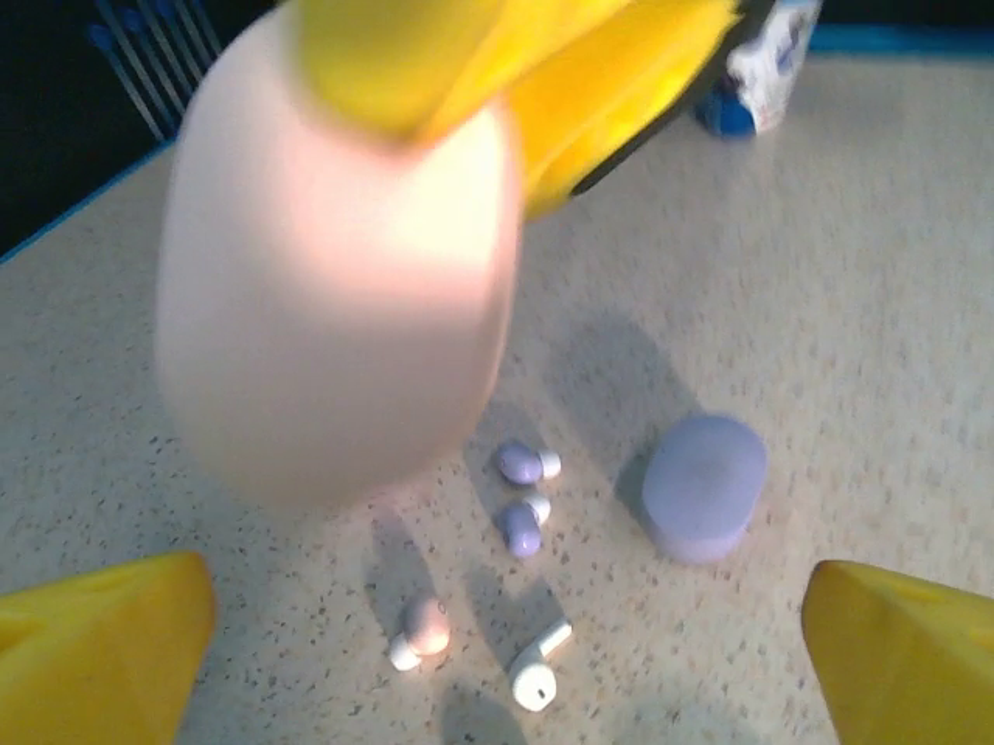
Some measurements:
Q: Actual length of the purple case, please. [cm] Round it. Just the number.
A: 6
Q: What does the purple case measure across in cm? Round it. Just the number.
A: 4
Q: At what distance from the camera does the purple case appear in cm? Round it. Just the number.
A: 22
